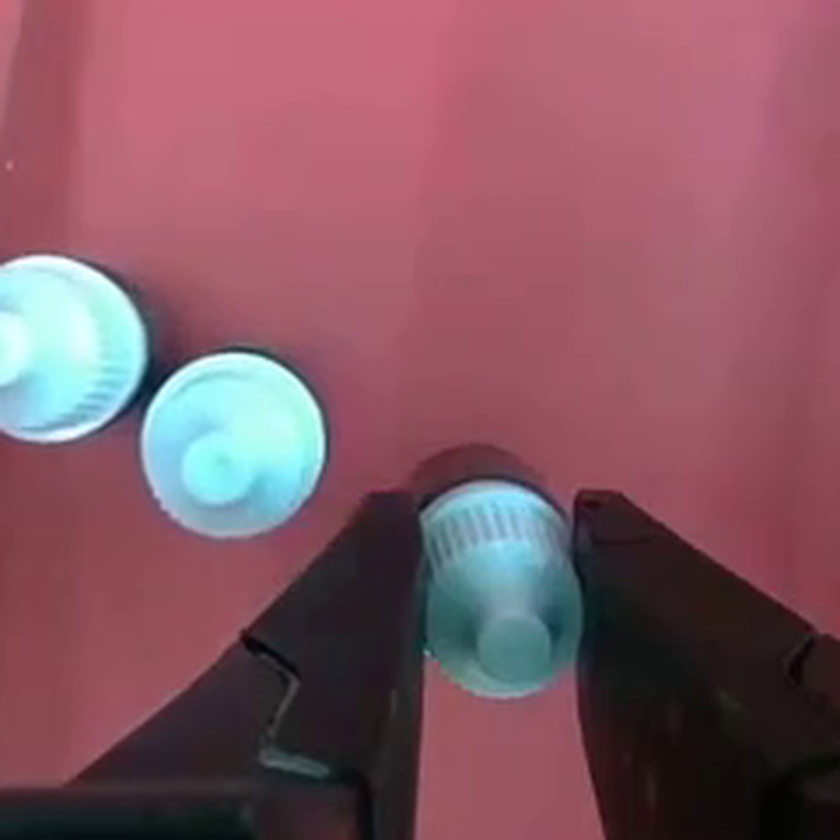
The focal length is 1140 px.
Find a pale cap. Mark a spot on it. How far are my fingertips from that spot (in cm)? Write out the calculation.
Where the fingertips would meet: pixel (517, 561), depth ≈ 10.9 cm
Pale cap: pixel (495, 579), depth ≈ 9.4 cm
Forward = object depth − fingertip depth = 9.4 − 10.9 = -1.5 cm
Right of the fingertips ≈ -0.3 cm
Down from the fingertips ≈ -0.1 cm
Total distance = √(forward² + right² + down²) = √((-1.5)² + (-0.3)² + (-0.1)²) = 1.5 cm
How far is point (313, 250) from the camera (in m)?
0.143
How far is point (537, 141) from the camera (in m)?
0.146
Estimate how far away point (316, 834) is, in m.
0.042
